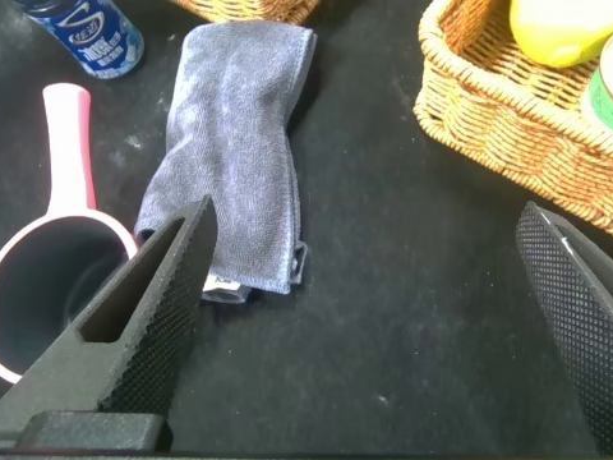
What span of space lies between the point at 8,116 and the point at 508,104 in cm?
35.3

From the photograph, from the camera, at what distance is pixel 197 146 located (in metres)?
0.252

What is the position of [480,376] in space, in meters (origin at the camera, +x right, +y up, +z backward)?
(0.090, -0.075, -0.207)

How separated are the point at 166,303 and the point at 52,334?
0.201 m

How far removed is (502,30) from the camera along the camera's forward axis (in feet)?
0.847

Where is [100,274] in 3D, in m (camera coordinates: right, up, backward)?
(-0.128, -0.028, -0.267)

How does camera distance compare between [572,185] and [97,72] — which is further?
[97,72]

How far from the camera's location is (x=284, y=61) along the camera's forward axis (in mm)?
260

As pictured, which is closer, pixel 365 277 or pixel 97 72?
pixel 365 277

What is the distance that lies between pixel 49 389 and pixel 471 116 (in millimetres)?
213

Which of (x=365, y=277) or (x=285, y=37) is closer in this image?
(x=365, y=277)

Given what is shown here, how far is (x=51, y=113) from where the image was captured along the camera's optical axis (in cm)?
23.9

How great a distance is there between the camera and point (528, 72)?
0.249 metres

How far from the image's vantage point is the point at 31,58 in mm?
347

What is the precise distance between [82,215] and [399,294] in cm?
17.4

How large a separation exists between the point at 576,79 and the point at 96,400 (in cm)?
28.8

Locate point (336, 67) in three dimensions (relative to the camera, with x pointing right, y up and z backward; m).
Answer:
(0.021, 0.112, -0.285)

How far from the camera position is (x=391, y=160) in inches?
10.05

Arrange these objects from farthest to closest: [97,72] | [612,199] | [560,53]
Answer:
[97,72]
[560,53]
[612,199]

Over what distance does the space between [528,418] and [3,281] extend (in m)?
0.277

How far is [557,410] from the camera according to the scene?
19.4cm

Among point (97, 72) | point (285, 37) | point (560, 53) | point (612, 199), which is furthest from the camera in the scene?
point (97, 72)

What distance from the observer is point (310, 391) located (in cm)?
22.3
